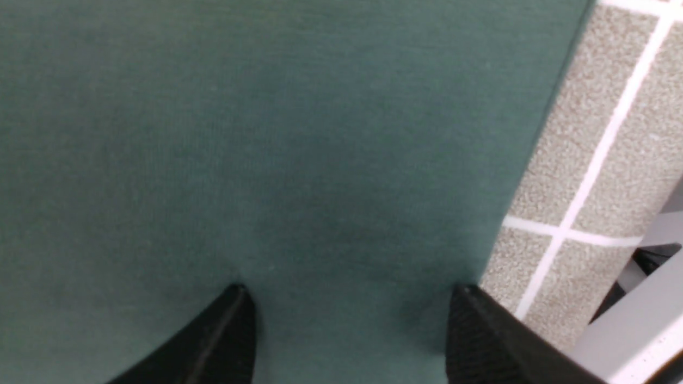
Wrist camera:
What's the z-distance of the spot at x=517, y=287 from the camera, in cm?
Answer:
12.3 centimeters
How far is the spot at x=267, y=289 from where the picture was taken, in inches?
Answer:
4.6 inches
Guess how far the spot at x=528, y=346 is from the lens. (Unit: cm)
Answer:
8.6 centimeters
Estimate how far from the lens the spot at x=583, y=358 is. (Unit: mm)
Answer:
148 millimeters
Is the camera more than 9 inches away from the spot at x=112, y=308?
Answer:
nope
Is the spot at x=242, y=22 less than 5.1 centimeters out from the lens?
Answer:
nope
